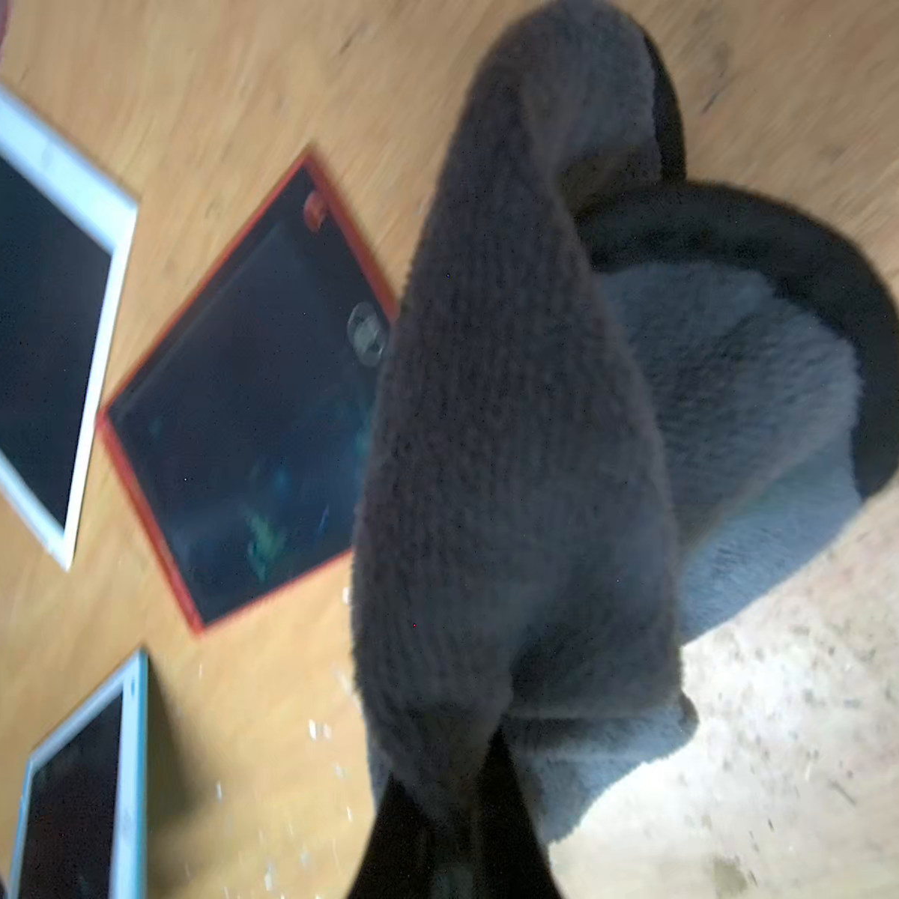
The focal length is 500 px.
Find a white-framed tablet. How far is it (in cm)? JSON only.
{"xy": [52, 238], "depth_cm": 30.2}
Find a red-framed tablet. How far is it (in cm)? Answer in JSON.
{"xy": [237, 416], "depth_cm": 25.0}
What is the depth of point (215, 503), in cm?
26.8
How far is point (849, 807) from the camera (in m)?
0.153
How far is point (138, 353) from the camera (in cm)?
28.3
